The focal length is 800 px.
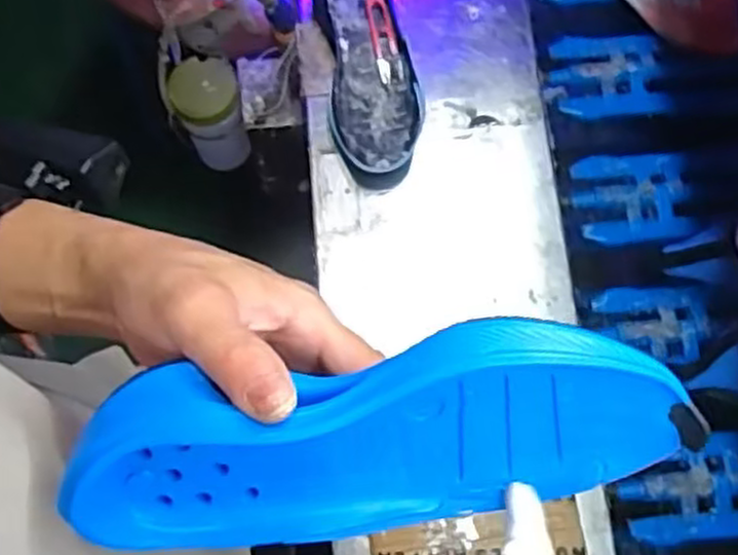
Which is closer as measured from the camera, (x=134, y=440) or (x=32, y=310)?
(x=134, y=440)

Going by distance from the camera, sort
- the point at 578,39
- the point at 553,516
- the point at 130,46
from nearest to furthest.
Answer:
the point at 553,516
the point at 578,39
the point at 130,46

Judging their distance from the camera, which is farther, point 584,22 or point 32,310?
point 584,22

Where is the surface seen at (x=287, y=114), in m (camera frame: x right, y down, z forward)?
(-0.090, -0.181, 0.889)

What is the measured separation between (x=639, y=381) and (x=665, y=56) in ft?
2.26

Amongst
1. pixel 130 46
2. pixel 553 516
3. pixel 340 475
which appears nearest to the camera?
pixel 340 475

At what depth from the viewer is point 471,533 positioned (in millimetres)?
681

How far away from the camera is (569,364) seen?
284 mm

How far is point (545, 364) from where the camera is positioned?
28.5 centimetres

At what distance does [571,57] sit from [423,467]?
66.5cm

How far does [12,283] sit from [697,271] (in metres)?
0.60

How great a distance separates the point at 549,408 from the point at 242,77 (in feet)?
2.26

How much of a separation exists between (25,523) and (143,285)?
10.4cm

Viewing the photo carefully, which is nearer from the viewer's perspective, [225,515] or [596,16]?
[225,515]

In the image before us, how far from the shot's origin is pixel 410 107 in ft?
2.64

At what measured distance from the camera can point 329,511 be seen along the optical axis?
33.4 cm

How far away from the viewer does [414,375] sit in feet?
0.96

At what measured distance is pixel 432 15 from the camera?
33.80 inches

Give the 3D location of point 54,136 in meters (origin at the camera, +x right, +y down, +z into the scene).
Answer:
(-0.167, -0.075, 0.423)

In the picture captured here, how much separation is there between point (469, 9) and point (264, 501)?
0.67 meters

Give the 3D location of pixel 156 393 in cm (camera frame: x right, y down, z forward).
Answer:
(-8.1, 4.4, 30.5)

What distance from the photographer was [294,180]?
3.254 feet

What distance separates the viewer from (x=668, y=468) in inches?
29.24
